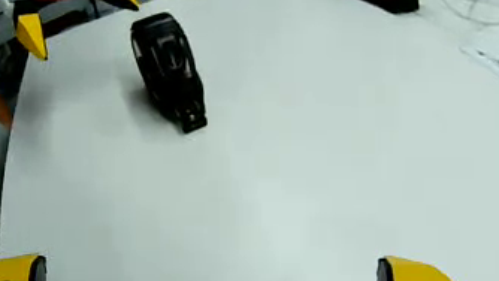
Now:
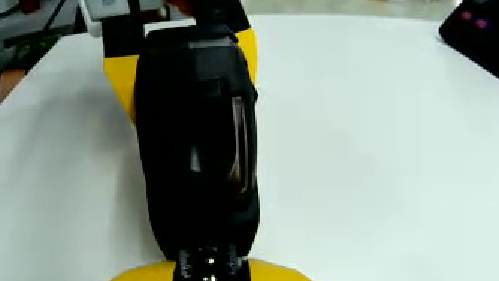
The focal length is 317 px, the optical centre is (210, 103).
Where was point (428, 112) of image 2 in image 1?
[297, 29]
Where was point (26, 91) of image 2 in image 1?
[31, 85]
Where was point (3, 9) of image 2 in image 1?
out of view
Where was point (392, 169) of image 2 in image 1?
[273, 62]
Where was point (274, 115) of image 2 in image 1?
[200, 52]
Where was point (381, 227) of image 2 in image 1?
[270, 88]
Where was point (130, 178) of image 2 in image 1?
[132, 102]
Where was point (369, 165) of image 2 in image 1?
[259, 63]
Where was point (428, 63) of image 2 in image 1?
out of view
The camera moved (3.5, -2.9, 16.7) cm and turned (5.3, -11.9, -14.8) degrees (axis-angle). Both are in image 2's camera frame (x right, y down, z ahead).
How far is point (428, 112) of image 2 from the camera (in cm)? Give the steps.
In image 1: (297, 29)
Lens distortion: too large to triangulate
Depth ~ 23.2 cm
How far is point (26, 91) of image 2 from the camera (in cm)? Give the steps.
In image 1: (31, 85)
Lens distortion: too large to triangulate
Depth ~ 30.4 cm
